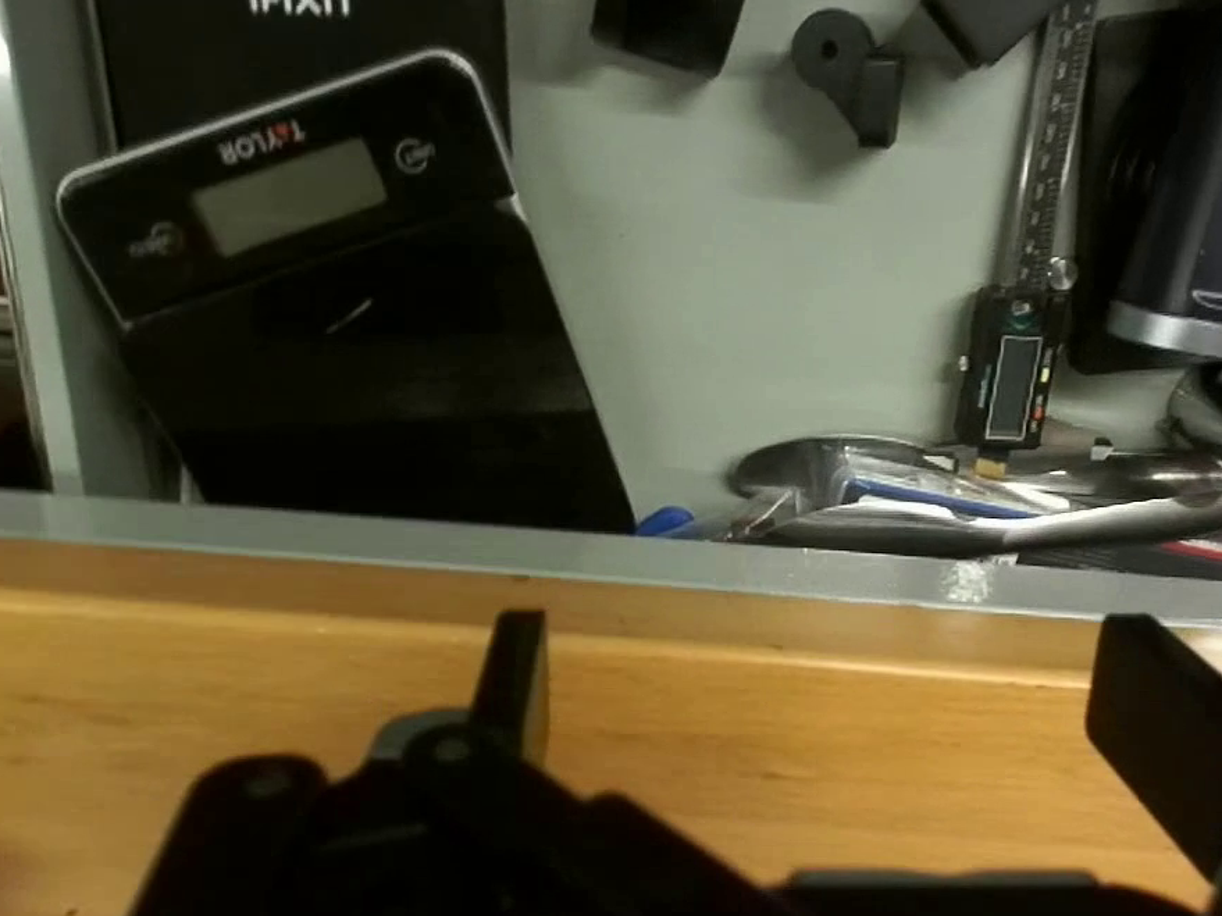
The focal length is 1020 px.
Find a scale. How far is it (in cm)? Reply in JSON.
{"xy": [302, 238], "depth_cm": 34.7}
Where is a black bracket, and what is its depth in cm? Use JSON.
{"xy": [852, 67], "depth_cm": 33.3}
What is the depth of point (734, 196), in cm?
38.0
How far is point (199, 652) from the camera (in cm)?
28.6
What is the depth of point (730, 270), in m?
0.390
